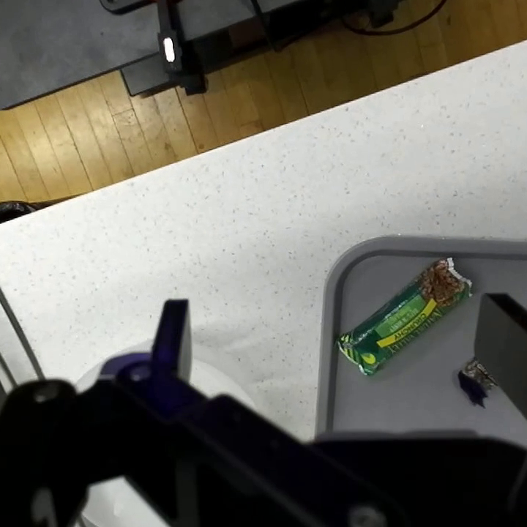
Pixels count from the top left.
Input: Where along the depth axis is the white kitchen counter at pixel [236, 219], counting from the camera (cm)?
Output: 51.7 cm.
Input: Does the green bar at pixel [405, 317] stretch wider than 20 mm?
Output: Yes.
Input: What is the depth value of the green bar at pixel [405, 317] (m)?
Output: 0.501 m.
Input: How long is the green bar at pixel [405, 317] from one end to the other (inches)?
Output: 5.2 in.
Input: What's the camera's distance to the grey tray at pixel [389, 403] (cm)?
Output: 55.2 cm.
